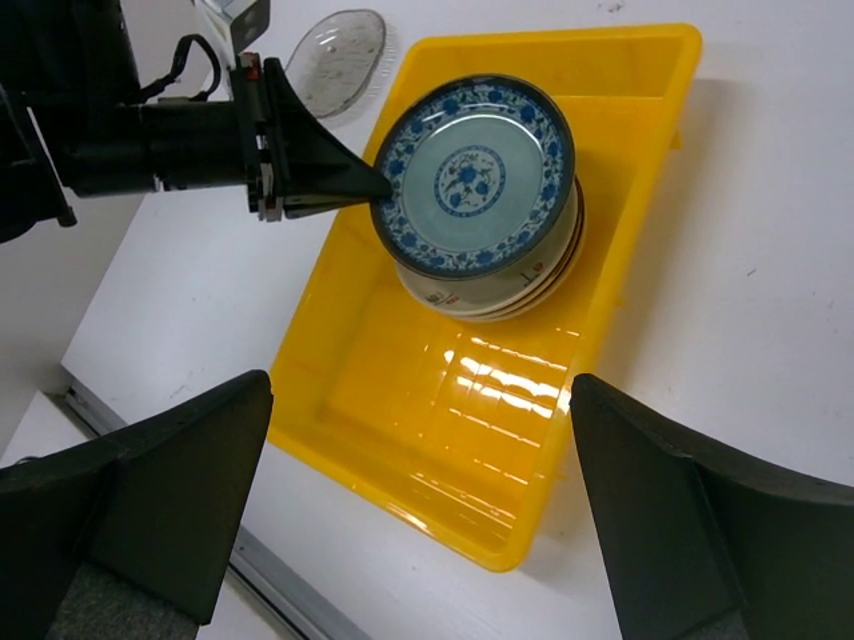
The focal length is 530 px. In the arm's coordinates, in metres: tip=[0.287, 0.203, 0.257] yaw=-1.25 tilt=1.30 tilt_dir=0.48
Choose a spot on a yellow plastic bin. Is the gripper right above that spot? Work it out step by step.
Yellow plastic bin: pixel (434, 414)
Spot straight below the gripper: (607, 465)
Gap right in the image ≈ -0.127 m
Gap up in the image ≈ 0.045 m
Image right, in the arm's axes = (cos(yaw), sin(yaw)) = (cos(-1.25), sin(-1.25)) = (0.315, -0.949)
Image up, in the arm's axes = (-sin(yaw), cos(yaw)) = (0.949, 0.315)
Move = gap right × image right + gap up × image up = -0.127 × (0.315, -0.949) + 0.045 × (0.949, 0.315) = (0.003, 0.135) m
New position = tip + move = (0.287, 0.203) + (0.003, 0.135) = (0.290, 0.338) m
Distance to move = √(0.003² + 0.135²) = 0.135 m
Lined up (within 0.02 m)? 0.135 ≥ 0.02, so no
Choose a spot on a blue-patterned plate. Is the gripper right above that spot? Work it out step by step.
Blue-patterned plate: pixel (478, 159)
Spot straight below the gripper: (607, 465)
Gap right in the image ≈ -0.050 m
Gap up in the image ≈ 0.210 m
Image right, in the arm's axes = (cos(yaw), sin(yaw)) = (cos(-1.25), sin(-1.25)) = (0.315, -0.949)
Image up, in the arm's axes = (-sin(yaw), cos(yaw)) = (0.949, 0.315)
Move = gap right × image right + gap up × image up = -0.050 × (0.315, -0.949) + 0.210 × (0.949, 0.315) = (0.184, 0.114) m
New position = tip + move = (0.287, 0.203) + (0.184, 0.114) = (0.471, 0.317) m
Distance to move = √(0.184² + 0.114²) = 0.216 m
Lined up (within 0.02 m)? 0.216 ≥ 0.02, so no
